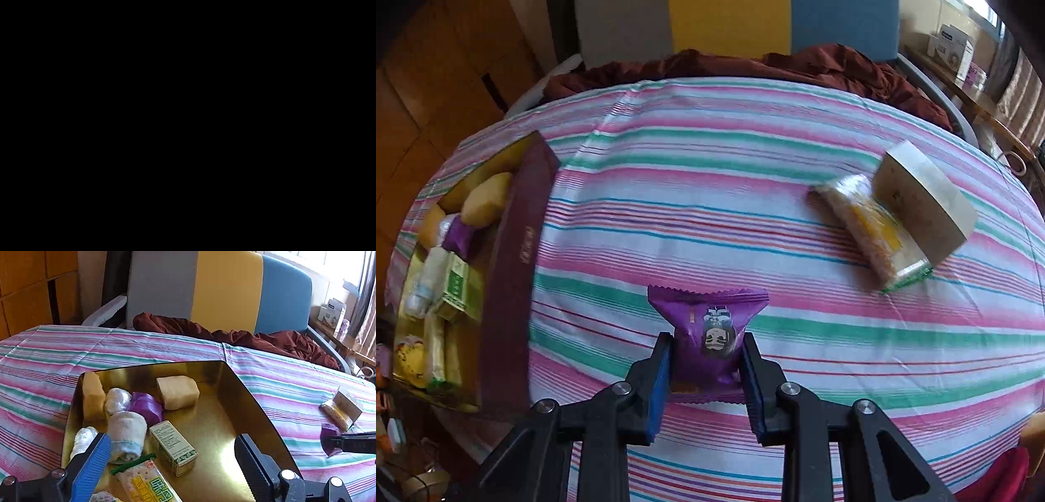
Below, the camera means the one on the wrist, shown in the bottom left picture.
width of the green-white box at (173,446) - 3.5 cm
the cracker pack at (155,497) depth - 17.9 cm
the purple packet at (144,408) distance to camera - 27.7 cm
